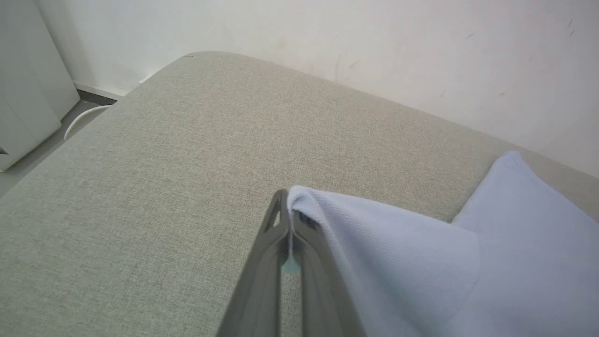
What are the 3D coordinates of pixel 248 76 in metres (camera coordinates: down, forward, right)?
(-0.143, 0.382, -0.081)

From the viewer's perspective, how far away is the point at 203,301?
16.2 centimetres

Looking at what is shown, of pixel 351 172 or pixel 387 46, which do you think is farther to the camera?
pixel 387 46

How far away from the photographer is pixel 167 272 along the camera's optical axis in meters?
0.169

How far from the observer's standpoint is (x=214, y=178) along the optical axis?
0.735 ft

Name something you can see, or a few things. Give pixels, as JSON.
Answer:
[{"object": "white cabinet", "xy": [23, 94]}]

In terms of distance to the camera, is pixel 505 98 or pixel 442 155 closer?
pixel 442 155

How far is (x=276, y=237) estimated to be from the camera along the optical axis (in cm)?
7.7

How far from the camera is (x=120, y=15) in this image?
22.86 inches

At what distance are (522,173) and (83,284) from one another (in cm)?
51.1

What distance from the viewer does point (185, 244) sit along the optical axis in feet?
0.599

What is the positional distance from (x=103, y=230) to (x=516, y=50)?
739 millimetres

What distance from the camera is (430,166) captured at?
11.75 inches

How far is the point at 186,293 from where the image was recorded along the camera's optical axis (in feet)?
0.535

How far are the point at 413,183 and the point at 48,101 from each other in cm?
98.2

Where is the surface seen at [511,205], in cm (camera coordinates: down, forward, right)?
(5.2, 26.6, 25.7)

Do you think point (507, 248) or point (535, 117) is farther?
point (535, 117)

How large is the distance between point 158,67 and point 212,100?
51.6cm
